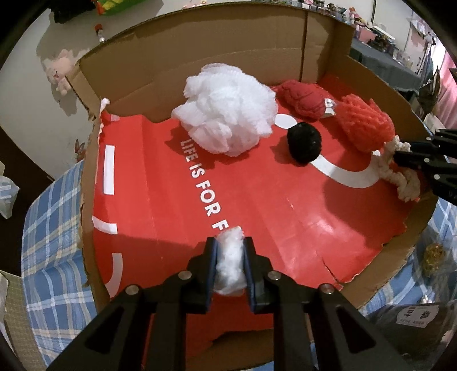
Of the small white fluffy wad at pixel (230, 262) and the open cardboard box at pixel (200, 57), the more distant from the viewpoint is the open cardboard box.
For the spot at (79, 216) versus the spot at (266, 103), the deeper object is the spot at (266, 103).
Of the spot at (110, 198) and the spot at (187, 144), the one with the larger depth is the spot at (187, 144).
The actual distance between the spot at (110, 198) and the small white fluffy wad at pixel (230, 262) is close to 0.11 meters.
